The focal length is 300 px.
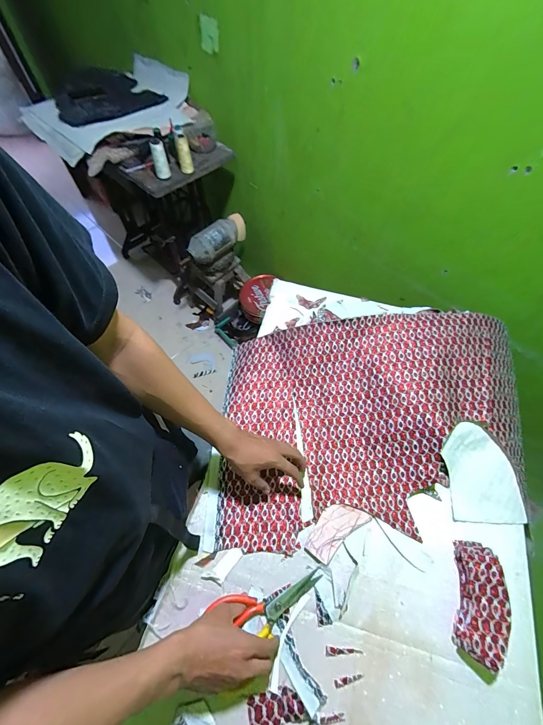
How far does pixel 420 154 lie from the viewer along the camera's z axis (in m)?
0.74

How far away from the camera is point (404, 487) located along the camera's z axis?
573mm

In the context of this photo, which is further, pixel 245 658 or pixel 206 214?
pixel 206 214

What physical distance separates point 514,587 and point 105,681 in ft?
2.00

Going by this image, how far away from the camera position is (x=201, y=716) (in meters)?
0.43

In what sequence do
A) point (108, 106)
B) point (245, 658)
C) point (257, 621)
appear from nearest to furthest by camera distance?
point (245, 658) → point (257, 621) → point (108, 106)

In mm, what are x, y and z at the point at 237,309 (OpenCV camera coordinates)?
(-188, -293, 1642)

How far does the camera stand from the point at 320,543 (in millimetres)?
532

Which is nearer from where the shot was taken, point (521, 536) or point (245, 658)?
point (245, 658)

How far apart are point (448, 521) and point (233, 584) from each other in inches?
15.92

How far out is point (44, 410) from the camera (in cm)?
21.5

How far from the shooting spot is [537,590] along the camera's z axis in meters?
1.09

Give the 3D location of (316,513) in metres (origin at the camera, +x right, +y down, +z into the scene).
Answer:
(0.082, 0.277, 0.551)

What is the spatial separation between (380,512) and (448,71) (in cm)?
83.1

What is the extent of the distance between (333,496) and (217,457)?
23.7cm

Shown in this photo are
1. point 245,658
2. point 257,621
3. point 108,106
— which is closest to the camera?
point 245,658

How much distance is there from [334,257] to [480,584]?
1.01 meters

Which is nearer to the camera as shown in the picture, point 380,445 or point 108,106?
point 380,445

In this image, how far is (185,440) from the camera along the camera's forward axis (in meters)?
0.54

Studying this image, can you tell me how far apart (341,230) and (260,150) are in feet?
1.44

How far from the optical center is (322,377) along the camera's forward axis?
26.28 inches

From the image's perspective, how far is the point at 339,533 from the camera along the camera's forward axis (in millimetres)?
542

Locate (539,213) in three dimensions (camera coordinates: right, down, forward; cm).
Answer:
(58.7, -32.6, 65.4)
